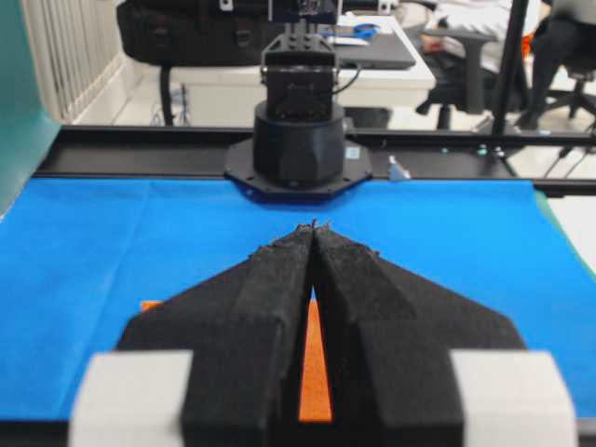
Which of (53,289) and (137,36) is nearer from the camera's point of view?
(53,289)

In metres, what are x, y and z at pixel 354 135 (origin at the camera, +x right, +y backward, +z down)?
(0.105, -0.932, -0.133)

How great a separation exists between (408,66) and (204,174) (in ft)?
2.77

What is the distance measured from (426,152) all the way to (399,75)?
0.61 meters

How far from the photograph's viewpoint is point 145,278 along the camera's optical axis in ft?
2.08

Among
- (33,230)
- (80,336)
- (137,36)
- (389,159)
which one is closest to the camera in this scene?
(80,336)

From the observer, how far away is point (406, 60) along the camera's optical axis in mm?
1483

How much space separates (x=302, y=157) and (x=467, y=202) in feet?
0.75

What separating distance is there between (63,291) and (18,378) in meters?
0.13

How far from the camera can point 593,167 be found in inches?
35.94

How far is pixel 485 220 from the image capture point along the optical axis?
2.451 feet

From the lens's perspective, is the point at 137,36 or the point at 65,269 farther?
the point at 137,36

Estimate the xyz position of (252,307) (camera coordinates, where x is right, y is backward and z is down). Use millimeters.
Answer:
(-5, -85, 13)

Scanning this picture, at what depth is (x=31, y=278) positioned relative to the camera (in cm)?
62.8

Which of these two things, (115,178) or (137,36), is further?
(137,36)

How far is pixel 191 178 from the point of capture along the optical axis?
32.79 inches

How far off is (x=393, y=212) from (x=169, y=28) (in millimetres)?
855

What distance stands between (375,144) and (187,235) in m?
0.37

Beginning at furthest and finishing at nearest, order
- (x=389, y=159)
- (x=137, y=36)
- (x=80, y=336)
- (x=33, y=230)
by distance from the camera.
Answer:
(x=137, y=36) → (x=389, y=159) → (x=33, y=230) → (x=80, y=336)

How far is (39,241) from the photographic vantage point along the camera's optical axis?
0.69 meters

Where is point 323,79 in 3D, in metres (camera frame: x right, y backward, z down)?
(0.043, -0.701, -0.166)

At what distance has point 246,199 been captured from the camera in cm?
78.4

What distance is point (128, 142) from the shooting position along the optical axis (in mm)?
935
